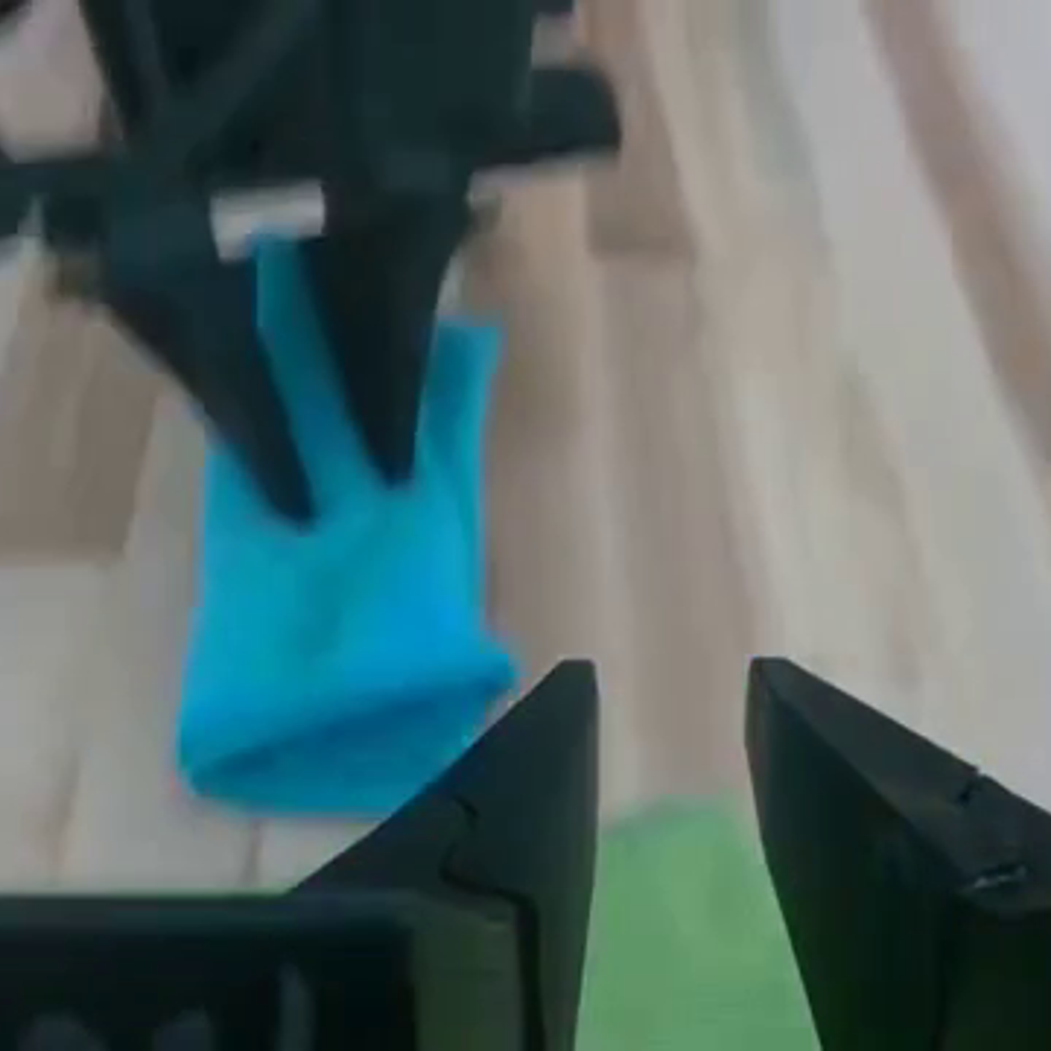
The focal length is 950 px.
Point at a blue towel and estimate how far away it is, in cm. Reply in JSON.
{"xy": [348, 681], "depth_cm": 21.6}
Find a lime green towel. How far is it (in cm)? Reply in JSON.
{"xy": [690, 973], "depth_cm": 20.6}
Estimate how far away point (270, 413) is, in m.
0.213
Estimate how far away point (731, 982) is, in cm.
20.6
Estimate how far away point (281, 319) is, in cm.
23.4
